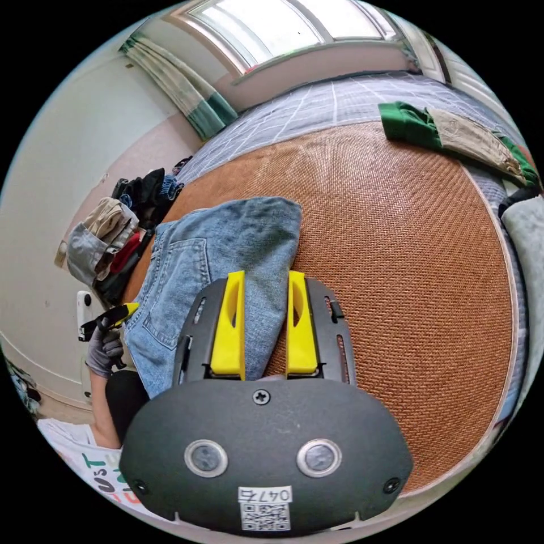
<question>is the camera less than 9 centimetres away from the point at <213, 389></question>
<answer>yes</answer>
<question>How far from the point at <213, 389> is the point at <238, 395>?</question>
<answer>about 0.9 centimetres</answer>
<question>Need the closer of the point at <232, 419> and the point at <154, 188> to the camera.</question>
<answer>the point at <232, 419></answer>
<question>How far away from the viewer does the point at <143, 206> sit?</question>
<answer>about 58.4 centimetres</answer>
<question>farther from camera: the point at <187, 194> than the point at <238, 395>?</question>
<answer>yes</answer>
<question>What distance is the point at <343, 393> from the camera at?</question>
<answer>about 4.5 centimetres</answer>
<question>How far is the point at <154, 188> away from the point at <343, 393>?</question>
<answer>about 94.2 centimetres</answer>
